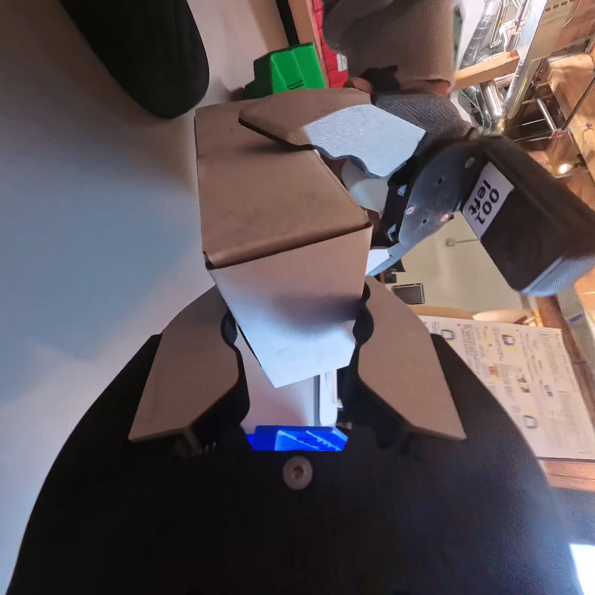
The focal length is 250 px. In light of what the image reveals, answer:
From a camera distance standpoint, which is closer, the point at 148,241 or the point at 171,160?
the point at 148,241

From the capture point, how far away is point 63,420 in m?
0.129

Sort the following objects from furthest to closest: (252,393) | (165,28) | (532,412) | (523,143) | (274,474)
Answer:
(523,143), (532,412), (252,393), (165,28), (274,474)

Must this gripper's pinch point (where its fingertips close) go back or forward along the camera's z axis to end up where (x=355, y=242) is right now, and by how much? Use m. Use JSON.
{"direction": "back", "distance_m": 0.062}

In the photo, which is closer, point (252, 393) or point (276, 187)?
point (276, 187)

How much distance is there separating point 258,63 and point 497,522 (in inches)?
17.39

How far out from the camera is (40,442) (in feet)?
0.394

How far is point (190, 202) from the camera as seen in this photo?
0.230 metres

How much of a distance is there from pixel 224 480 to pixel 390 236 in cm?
18.4

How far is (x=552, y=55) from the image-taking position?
3.169 m

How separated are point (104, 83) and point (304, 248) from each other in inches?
7.89

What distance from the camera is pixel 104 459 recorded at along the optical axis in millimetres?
55

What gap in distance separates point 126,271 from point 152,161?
0.093 meters

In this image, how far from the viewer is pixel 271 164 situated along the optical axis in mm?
101

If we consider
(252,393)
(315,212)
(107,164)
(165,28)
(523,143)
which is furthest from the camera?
(523,143)

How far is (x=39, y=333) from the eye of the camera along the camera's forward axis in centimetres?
12.3

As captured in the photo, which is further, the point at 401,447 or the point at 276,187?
the point at 276,187

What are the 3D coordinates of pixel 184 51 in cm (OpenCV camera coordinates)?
(-9.5, -20.7, 21.1)

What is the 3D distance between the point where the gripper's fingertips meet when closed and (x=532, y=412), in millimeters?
692

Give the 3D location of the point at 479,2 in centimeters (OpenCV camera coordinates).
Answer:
(280.7, -454.4, 384.3)

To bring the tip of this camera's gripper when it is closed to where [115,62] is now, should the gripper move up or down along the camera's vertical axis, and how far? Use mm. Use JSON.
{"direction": "up", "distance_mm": 146}

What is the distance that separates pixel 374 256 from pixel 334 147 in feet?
0.312

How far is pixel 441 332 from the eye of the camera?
58.8 cm

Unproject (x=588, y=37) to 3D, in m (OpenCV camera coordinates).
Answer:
(3.400, -3.039, 2.916)

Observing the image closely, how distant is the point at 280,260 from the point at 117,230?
0.146m

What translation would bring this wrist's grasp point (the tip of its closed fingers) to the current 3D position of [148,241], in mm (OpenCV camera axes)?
(-110, -33, 42)

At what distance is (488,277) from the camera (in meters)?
4.394
